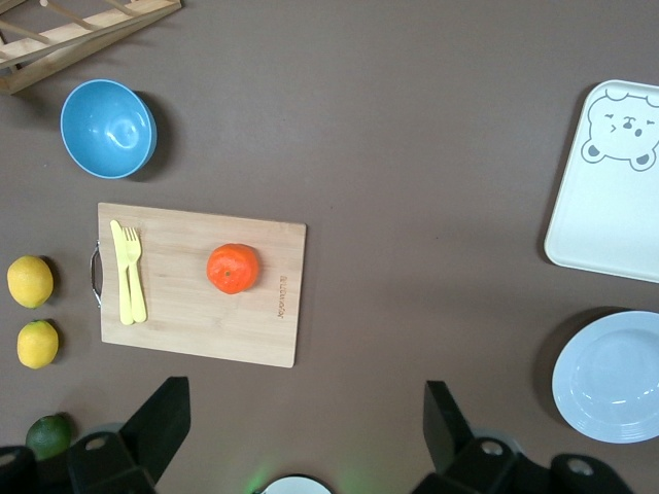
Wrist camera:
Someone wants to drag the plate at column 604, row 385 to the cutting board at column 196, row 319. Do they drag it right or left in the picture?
left
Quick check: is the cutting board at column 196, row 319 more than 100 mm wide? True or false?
true
